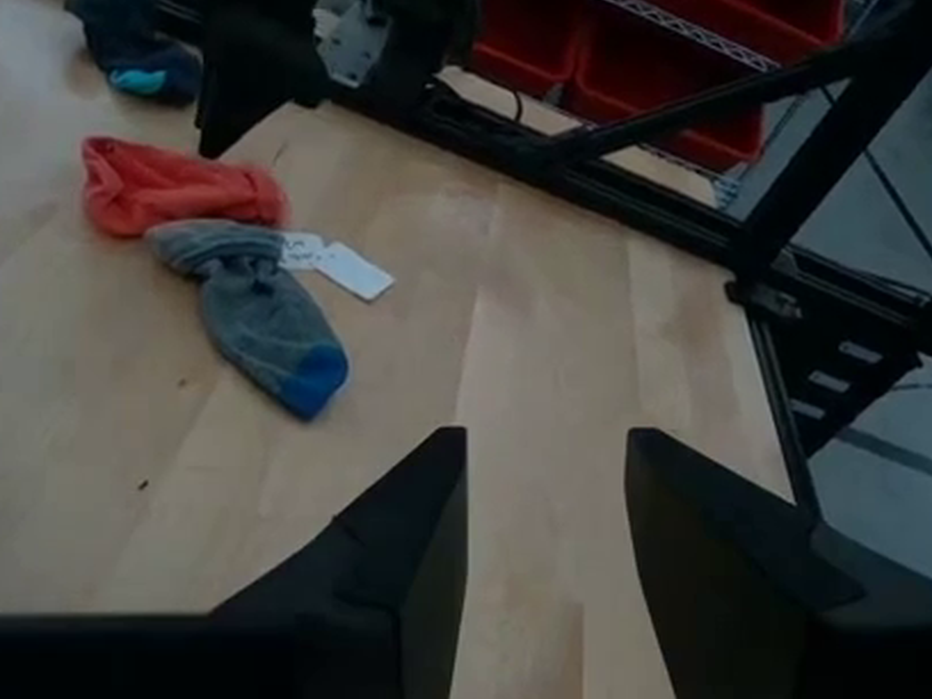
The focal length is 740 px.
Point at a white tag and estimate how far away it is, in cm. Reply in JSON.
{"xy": [343, 263], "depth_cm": 49.6}
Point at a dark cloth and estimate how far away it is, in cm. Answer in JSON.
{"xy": [154, 69], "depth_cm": 54.2}
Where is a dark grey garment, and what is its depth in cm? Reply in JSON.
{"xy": [277, 341], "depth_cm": 40.6}
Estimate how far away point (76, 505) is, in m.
0.314
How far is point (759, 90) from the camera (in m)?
0.609
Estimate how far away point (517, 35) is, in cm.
193.7
